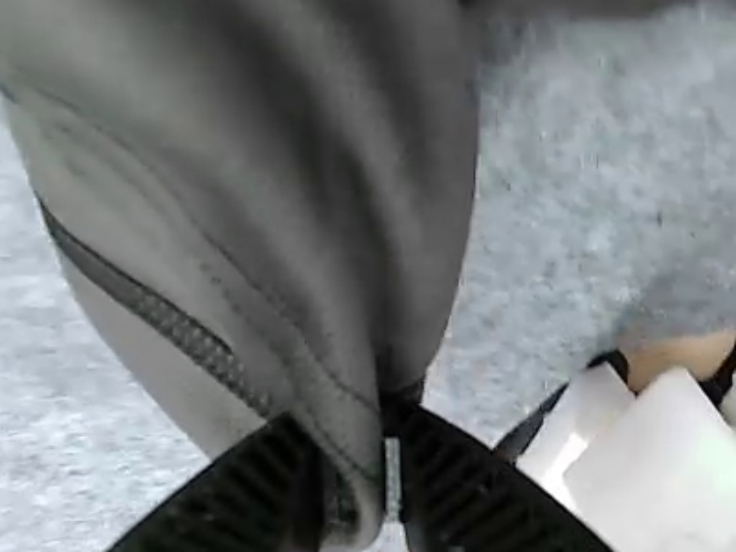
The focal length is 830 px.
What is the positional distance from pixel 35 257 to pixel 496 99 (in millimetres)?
103

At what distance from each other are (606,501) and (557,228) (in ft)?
0.208

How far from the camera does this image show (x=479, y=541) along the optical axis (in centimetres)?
9.7

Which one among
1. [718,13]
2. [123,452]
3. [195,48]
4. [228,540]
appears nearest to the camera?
[228,540]

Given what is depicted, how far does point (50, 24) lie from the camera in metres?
0.116

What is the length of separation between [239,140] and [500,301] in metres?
0.099

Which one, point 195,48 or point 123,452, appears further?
point 123,452

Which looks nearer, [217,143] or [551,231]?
[217,143]

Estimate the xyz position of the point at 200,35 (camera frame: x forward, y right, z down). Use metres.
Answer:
(0.119, -0.024, -0.034)

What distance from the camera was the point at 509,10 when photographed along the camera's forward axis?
0.536 ft

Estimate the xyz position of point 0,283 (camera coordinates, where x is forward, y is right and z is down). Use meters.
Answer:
(0.183, -0.078, 0.002)

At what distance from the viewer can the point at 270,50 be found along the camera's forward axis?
0.124 meters

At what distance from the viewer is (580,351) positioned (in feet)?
0.695

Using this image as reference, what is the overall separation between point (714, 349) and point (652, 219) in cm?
4.9

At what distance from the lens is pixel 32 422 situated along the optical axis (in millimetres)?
203

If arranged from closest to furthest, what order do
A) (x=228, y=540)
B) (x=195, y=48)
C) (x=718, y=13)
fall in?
(x=228, y=540) → (x=195, y=48) → (x=718, y=13)

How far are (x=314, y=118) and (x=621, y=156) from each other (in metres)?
0.089

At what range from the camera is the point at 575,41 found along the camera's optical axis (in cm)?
17.3

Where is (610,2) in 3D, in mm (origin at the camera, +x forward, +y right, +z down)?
(163, 48, -54)

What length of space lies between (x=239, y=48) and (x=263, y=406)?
0.178 feet

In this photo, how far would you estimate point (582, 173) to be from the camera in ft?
0.619

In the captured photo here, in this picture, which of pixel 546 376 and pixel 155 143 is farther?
pixel 546 376

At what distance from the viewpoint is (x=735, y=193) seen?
0.646 feet
